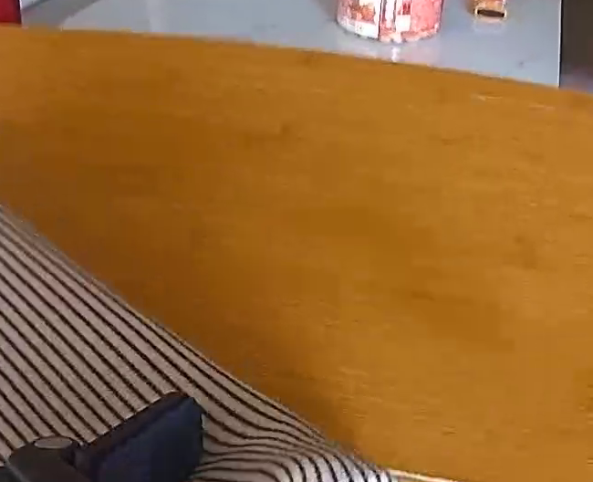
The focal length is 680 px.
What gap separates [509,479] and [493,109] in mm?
224

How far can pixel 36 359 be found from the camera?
0.535 ft

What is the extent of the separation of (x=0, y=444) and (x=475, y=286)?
16.7 centimetres

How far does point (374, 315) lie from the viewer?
0.229 m

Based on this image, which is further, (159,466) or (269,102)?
(269,102)

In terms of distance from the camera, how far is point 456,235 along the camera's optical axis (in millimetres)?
263

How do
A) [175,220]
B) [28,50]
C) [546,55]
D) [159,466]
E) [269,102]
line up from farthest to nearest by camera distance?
[546,55] → [28,50] → [269,102] → [175,220] → [159,466]

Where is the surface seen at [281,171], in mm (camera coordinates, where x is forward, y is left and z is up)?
(299, 7, 30)

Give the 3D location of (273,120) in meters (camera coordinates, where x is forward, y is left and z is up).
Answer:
(0.336, 0.012, 0.060)

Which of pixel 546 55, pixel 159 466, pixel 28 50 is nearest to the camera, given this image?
pixel 159 466

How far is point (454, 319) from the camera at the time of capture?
22.6 cm

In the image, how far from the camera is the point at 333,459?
0.147 meters

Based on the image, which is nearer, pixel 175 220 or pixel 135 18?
pixel 175 220

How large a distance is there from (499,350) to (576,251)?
66 millimetres

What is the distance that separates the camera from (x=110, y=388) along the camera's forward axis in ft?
0.524

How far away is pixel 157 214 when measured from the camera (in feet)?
0.906

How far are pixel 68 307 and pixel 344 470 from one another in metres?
0.088

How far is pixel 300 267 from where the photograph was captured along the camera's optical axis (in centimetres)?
24.8

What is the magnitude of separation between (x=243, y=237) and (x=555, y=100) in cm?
20.2

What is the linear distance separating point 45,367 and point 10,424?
0.060ft

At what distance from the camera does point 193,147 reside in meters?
0.316

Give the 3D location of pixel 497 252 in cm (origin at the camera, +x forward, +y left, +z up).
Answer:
(25.4, -7.7, -0.4)
